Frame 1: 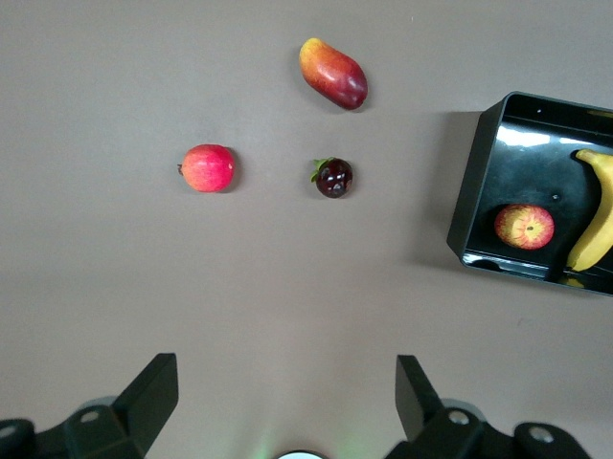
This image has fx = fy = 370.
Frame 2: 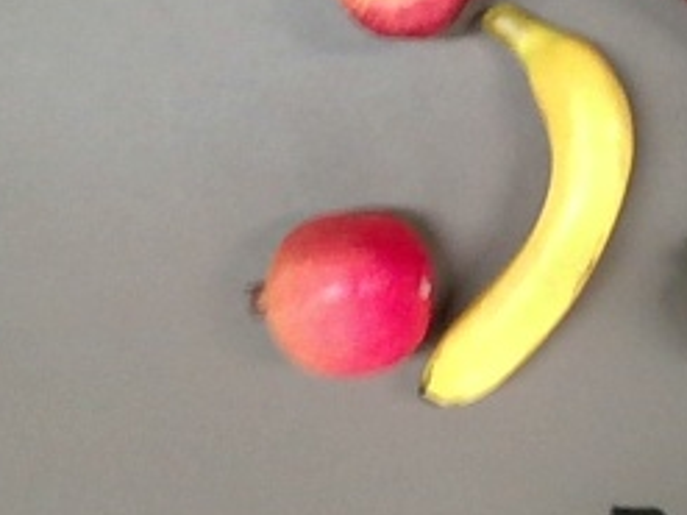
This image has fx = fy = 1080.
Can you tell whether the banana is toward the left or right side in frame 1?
right

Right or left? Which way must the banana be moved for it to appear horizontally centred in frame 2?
left

